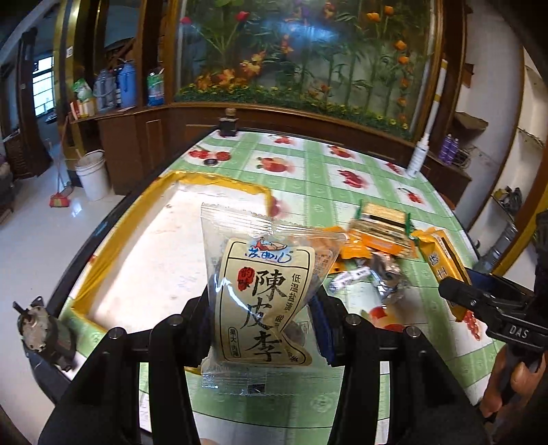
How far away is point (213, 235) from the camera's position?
0.100 metres

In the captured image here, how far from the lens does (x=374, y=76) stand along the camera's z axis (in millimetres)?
1010

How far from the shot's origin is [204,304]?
86 mm

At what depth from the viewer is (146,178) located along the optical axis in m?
0.396

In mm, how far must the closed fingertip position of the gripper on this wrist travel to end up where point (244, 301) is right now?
51

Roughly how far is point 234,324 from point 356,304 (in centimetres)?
21.8

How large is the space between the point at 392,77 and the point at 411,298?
148.8 centimetres

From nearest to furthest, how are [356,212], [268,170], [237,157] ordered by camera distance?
[356,212] → [268,170] → [237,157]

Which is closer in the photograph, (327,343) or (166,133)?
(327,343)

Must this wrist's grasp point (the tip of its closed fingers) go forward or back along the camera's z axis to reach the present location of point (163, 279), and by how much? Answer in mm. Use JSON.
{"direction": "forward", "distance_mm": 107}

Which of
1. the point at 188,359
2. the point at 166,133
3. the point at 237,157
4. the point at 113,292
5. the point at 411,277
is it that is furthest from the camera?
the point at 166,133

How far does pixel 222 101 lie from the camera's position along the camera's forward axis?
119.7 cm

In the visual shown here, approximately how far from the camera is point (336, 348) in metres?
0.065

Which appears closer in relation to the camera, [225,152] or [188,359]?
[188,359]

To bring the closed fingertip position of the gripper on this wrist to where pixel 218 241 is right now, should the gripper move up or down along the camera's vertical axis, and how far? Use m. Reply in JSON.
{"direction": "up", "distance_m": 0.027}

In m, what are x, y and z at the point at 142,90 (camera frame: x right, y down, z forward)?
(-0.872, -0.965, 1.107)

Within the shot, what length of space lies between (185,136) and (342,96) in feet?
3.656

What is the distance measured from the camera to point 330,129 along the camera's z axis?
121.1 centimetres

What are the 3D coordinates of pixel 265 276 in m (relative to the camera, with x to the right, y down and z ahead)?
(0.001, 0.021, 0.083)

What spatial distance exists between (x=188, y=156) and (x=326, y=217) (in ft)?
1.179

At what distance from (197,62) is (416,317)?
1636 mm

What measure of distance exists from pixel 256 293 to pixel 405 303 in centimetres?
27.7

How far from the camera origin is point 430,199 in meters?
0.511

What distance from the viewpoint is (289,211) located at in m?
0.371

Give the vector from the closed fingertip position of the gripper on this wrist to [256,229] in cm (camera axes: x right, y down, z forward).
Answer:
(-0.3, -3.3, -2.7)

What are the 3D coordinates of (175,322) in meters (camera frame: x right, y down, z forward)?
(-0.035, 0.038, 0.072)

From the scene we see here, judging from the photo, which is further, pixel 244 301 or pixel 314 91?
pixel 314 91
